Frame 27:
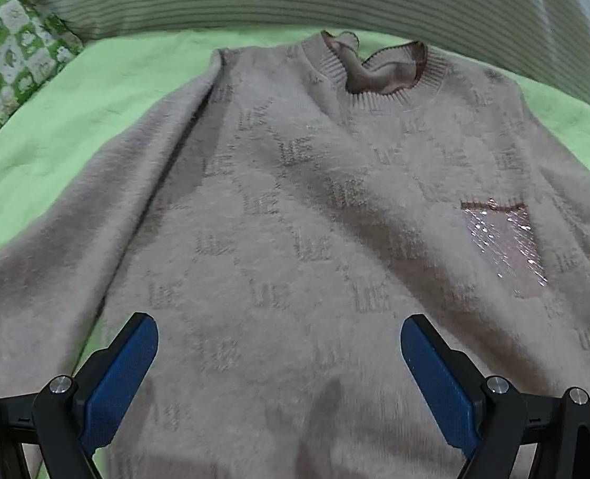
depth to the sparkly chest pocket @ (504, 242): 0.21 m.
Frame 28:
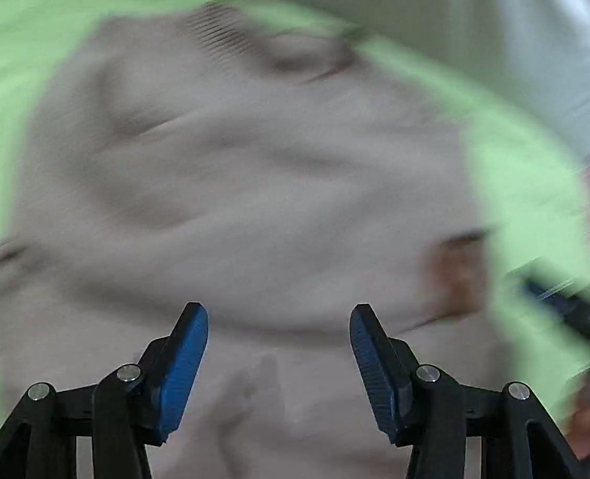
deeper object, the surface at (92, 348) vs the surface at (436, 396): The surface at (92, 348).
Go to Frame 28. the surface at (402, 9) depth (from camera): 0.27 m.
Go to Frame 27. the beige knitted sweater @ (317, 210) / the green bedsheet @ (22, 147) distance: 0.36 m.
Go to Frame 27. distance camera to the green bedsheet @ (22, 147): 0.28 m.
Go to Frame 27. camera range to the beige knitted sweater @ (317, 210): 0.22 m.
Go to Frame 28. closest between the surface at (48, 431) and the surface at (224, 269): The surface at (48, 431).
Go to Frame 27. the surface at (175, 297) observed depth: 0.19 m.
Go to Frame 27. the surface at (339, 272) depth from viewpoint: 0.20 m.
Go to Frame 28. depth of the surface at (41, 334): 0.13 m.
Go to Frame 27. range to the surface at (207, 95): 0.27 m.
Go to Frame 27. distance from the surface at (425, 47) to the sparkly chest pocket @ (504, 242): 0.20 m.
